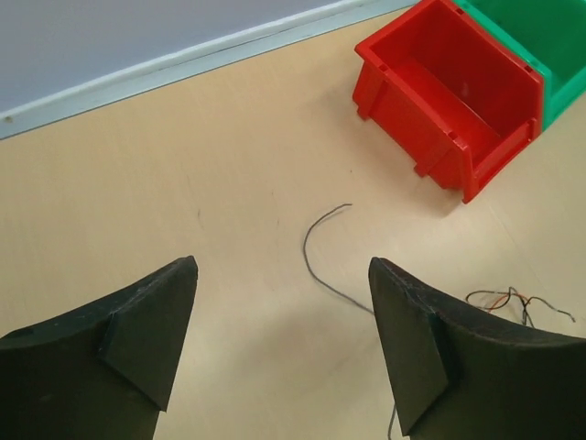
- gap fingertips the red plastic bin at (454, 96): 0.37 metres.
